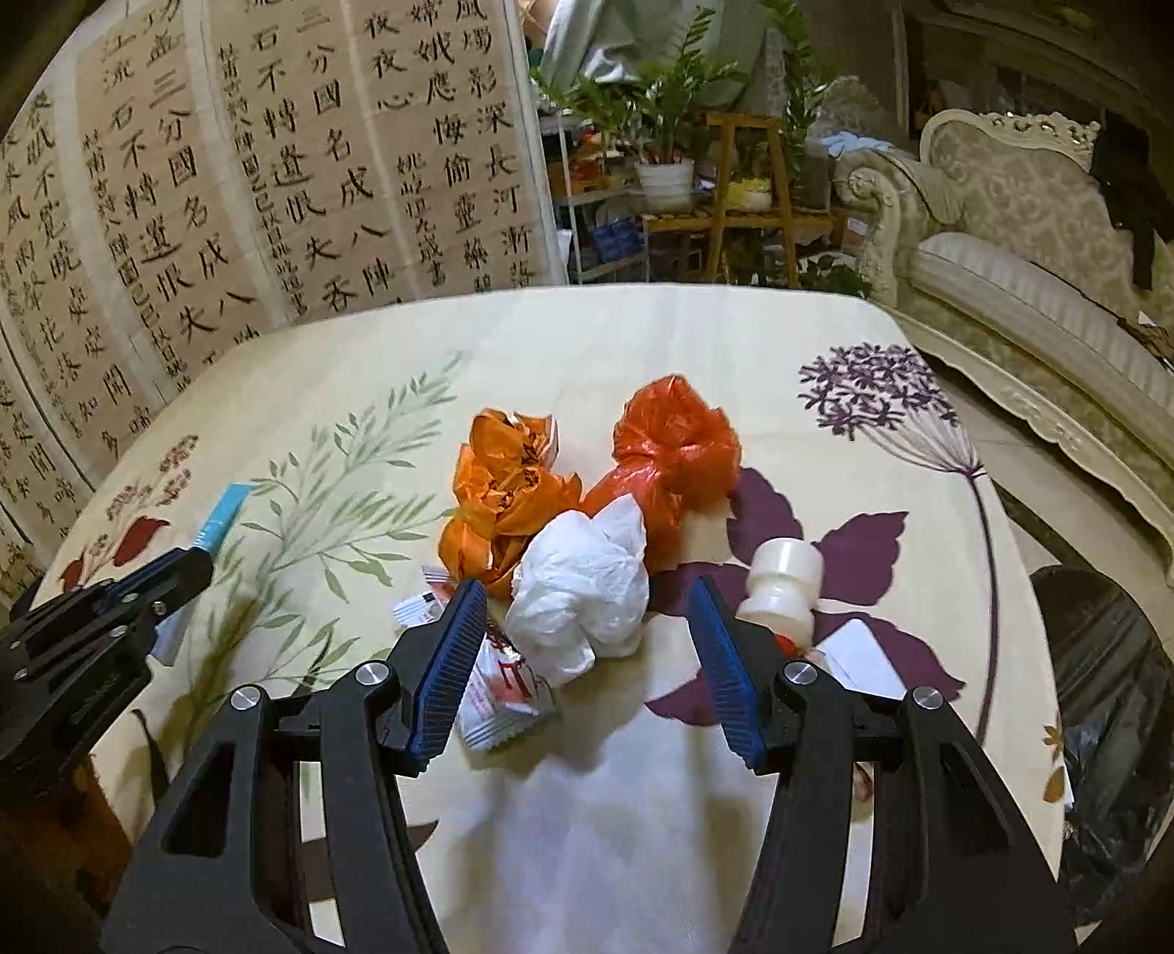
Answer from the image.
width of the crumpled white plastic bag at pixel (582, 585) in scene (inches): 1.7
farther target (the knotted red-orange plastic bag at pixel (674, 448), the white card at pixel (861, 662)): knotted red-orange plastic bag
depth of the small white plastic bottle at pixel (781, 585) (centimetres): 13.0
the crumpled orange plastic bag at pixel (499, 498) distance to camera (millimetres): 152
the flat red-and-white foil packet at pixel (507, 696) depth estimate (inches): 4.9
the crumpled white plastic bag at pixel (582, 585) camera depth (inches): 4.7
